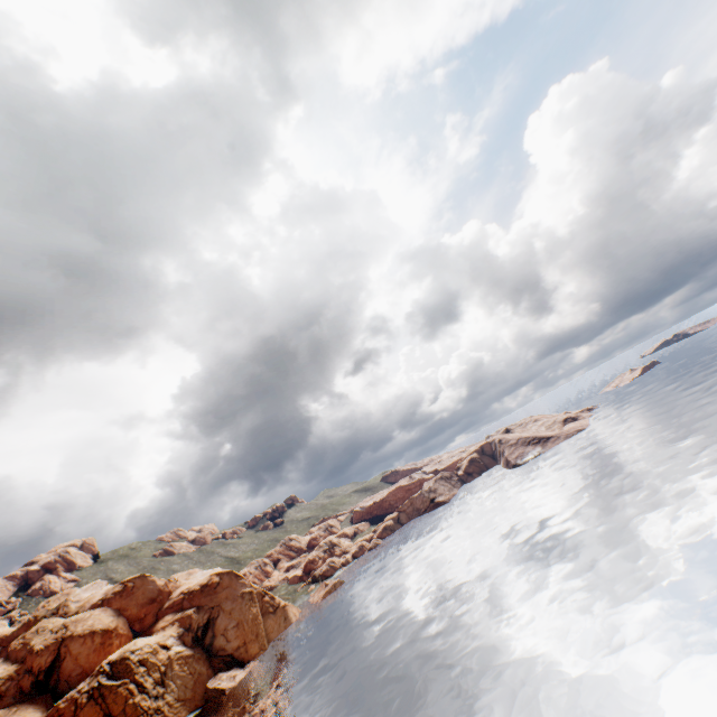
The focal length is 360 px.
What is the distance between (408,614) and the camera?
57.4 metres

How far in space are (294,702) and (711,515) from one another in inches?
2282

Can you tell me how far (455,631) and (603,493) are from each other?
35.5m

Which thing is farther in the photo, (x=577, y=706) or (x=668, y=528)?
(x=668, y=528)

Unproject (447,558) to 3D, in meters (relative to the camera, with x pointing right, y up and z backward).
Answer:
(18.00, -40.41, -72.44)

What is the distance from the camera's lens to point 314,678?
54.1 meters

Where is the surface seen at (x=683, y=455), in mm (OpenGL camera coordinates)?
(52852, -15737, -58219)

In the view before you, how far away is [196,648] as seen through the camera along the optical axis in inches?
3007

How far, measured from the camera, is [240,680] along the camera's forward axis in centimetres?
7031

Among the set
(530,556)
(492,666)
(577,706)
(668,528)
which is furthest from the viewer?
(530,556)

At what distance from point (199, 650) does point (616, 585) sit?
81.2 m

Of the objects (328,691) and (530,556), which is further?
(530,556)

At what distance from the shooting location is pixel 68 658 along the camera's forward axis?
72812 mm

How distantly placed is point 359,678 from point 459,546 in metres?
35.8

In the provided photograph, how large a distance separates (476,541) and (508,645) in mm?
37183

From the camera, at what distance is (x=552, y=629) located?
118 feet

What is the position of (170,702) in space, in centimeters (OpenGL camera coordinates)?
(-3559, -6534, -6800)

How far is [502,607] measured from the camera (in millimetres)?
44531

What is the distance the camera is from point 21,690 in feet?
230

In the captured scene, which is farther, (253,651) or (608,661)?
(253,651)

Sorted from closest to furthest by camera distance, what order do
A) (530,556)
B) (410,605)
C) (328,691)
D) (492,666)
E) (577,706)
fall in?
(577,706) < (492,666) < (328,691) < (530,556) < (410,605)

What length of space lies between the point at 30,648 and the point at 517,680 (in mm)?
97828

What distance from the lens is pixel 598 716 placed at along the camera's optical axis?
25.0 metres
